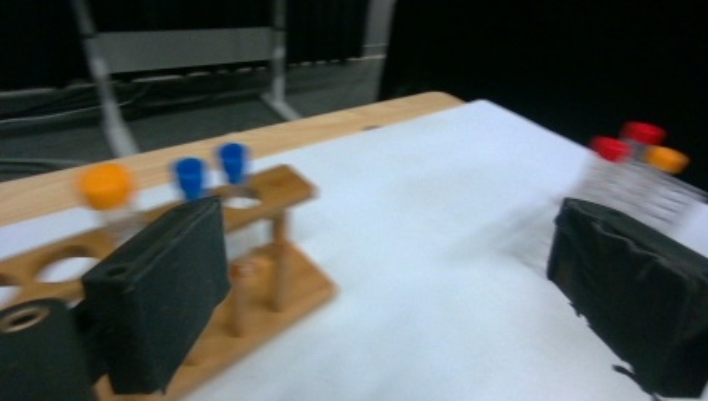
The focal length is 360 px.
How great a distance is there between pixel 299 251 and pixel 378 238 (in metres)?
0.081

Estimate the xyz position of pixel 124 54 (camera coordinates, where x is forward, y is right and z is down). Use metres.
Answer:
(1.384, -0.880, -0.563)

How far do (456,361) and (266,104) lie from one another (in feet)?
5.961

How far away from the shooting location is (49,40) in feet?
5.131

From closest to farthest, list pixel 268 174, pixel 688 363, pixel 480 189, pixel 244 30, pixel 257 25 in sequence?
pixel 688 363, pixel 268 174, pixel 480 189, pixel 244 30, pixel 257 25

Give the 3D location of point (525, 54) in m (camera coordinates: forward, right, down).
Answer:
(1.078, 0.518, -0.438)

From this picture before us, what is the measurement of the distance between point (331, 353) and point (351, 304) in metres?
0.042

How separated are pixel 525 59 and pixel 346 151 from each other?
89.8cm

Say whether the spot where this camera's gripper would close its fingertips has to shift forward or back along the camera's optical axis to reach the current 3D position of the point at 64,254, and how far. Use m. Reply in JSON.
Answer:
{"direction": "forward", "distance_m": 0.055}

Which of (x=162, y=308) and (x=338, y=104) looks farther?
(x=338, y=104)

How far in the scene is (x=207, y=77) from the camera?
2.045m

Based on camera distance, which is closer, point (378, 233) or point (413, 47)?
point (378, 233)

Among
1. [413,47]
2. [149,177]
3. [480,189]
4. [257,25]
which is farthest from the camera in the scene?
[257,25]

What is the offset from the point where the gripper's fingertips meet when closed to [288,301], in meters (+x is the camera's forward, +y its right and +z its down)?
(0.136, -0.055, 0.063)

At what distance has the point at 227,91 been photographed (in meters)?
1.946

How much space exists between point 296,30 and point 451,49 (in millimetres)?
1171

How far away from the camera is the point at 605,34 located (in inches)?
34.21

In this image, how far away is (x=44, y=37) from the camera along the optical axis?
5.073 feet

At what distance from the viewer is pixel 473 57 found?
1274mm

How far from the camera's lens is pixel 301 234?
0.324 metres

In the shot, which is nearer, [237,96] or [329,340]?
[329,340]

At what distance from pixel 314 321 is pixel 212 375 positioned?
0.242ft

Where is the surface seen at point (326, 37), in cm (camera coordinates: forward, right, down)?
(234.1, -16.9, -105.6)

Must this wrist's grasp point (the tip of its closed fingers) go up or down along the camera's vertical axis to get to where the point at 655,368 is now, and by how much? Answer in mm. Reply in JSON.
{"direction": "down", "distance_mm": 23}

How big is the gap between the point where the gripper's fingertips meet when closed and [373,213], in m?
0.251

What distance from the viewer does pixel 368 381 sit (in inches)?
9.00

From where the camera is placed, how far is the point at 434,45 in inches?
56.69
